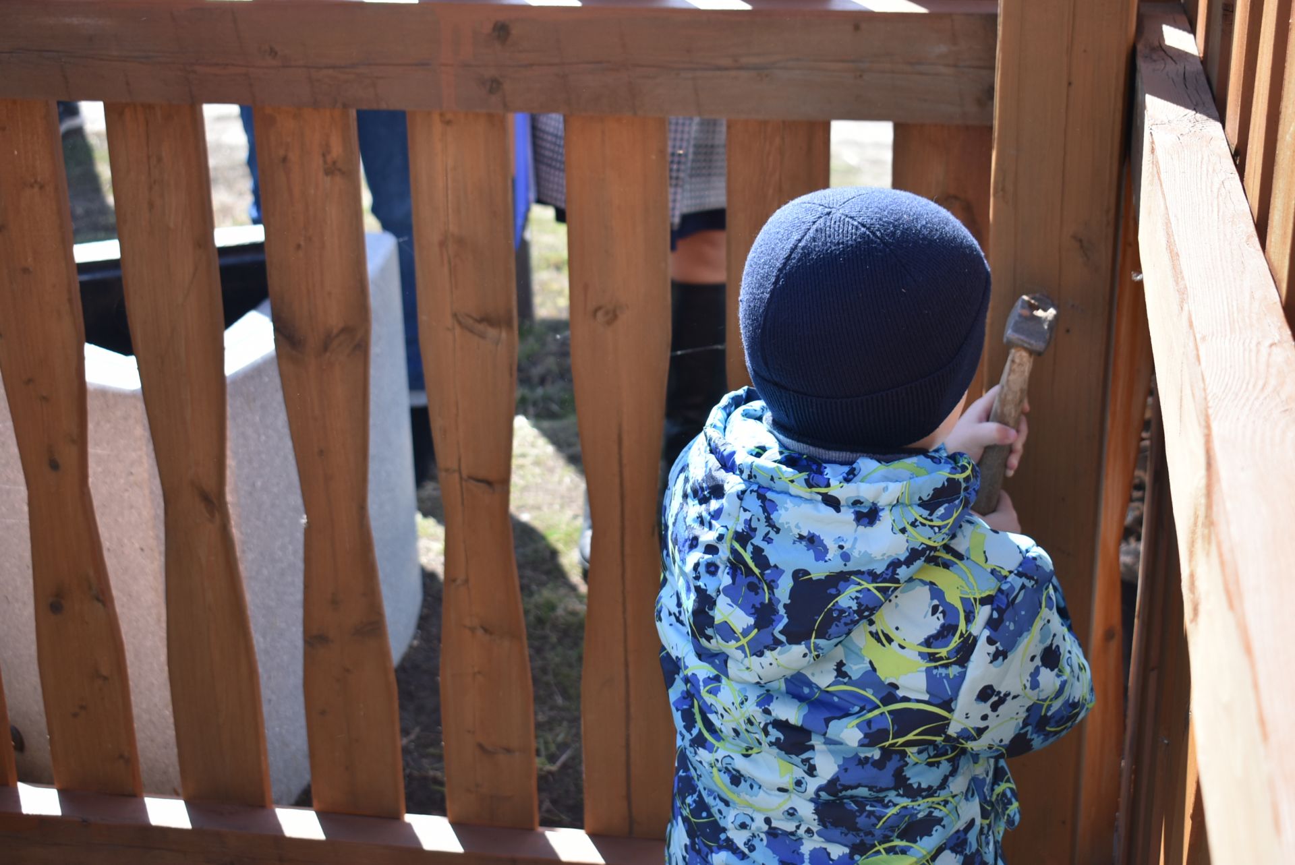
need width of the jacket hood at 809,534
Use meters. 0.225 m
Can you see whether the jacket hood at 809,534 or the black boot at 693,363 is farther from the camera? the black boot
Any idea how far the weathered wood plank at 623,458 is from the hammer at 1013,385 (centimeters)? 39.2 cm
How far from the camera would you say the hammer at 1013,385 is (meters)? 1.728 m
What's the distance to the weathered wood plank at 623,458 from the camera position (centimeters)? 194.3 cm
